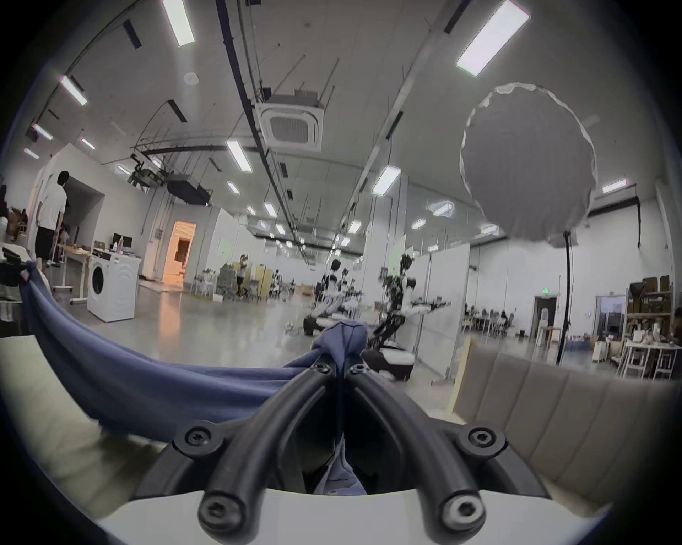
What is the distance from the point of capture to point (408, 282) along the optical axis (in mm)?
2146

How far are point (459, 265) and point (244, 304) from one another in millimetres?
5705

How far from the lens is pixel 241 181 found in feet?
23.53

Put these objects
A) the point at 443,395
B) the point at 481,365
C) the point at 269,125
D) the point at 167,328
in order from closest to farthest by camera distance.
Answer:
the point at 481,365 → the point at 443,395 → the point at 167,328 → the point at 269,125

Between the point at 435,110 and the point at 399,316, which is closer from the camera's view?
the point at 399,316

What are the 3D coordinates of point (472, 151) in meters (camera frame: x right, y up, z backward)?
(0.756, 0.701, -0.864)

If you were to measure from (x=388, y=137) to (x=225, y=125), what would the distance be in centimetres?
490.2

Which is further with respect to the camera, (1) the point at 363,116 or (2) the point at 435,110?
(1) the point at 363,116

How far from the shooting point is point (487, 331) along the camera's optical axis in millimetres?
7513

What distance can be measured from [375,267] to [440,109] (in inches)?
187.35

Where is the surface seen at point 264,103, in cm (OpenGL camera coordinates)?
(-109.0, 242.2, -208.6)

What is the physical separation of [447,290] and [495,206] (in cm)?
185.8

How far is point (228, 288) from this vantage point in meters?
6.02

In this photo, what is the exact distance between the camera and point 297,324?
4.38 m

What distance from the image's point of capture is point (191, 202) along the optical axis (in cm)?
585.0

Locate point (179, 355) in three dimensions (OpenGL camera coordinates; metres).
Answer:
(-1.677, -0.861, -1.543)

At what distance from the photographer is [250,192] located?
24.283 feet

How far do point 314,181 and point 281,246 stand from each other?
2.98 metres

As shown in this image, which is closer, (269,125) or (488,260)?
(269,125)

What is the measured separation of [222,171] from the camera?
22.522 feet

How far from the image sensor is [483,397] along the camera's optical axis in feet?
1.84

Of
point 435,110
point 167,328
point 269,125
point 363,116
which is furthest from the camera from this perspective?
point 363,116

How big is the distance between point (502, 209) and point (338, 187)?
748.0cm
